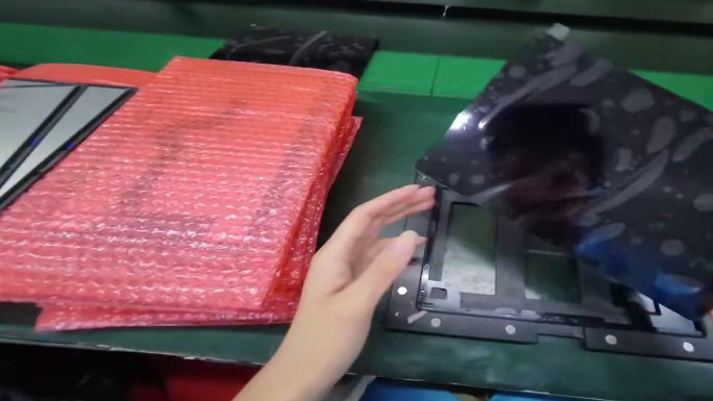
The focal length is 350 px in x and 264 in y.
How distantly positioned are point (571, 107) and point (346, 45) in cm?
44.1

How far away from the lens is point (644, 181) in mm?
192

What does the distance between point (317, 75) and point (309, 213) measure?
0.618 feet

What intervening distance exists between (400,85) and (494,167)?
0.30 m

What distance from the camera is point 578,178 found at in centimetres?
20.8

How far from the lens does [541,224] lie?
0.23 m

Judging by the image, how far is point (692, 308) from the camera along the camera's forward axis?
20.8cm

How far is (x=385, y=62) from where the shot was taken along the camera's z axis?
19.47 inches

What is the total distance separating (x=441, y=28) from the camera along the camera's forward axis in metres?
0.54

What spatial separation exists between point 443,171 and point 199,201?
0.18 m

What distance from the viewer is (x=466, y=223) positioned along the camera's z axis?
1.148ft

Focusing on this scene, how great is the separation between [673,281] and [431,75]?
0.43m

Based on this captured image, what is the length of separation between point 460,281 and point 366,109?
0.925 ft

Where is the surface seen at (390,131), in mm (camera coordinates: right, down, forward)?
(40, -109, 408)

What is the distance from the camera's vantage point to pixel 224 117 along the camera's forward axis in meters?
0.33

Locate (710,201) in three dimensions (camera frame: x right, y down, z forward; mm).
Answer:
(224, 5, 181)

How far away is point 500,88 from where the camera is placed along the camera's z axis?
0.674ft

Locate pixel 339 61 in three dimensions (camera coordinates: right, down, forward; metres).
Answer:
(-0.029, -0.273, 0.498)
